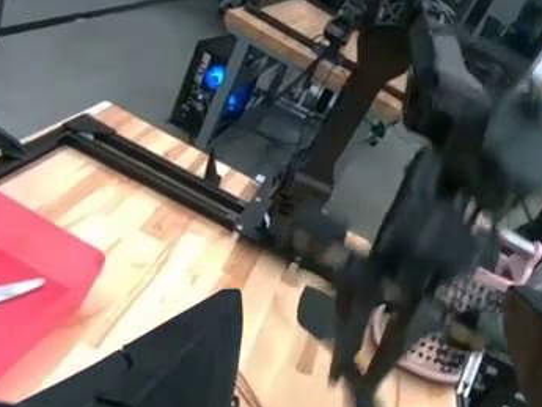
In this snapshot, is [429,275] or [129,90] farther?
[129,90]

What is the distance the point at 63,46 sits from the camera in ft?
10.531

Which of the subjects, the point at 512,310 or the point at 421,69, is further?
the point at 421,69

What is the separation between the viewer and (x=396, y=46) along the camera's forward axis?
0.619 meters

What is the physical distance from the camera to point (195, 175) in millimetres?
933

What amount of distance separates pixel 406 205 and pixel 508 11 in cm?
542.1

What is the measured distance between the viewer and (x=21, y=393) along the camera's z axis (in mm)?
510

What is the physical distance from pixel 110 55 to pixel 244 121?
1.053 metres

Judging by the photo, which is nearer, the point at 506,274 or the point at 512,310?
the point at 512,310

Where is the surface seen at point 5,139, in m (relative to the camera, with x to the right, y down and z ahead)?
(-0.363, -0.088, 0.755)

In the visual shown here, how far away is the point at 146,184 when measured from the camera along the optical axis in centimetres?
87.2

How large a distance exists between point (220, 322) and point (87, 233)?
0.680m

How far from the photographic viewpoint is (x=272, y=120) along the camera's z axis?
10.266ft

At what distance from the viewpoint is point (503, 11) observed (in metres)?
4.924

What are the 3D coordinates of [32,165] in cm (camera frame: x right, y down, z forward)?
(-34.6, -5.4, 79.5)

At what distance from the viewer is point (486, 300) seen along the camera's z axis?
2.204 ft

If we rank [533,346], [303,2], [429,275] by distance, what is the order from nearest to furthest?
1. [533,346]
2. [429,275]
3. [303,2]

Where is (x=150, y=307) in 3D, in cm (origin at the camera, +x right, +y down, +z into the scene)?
(-15.0, 13.1, 66.1)

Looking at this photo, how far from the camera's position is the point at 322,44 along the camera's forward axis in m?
2.185

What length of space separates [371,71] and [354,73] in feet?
0.079

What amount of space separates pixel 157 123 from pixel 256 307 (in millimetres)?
2364

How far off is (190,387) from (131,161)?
84.8cm

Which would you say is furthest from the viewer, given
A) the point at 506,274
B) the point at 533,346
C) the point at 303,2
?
the point at 303,2
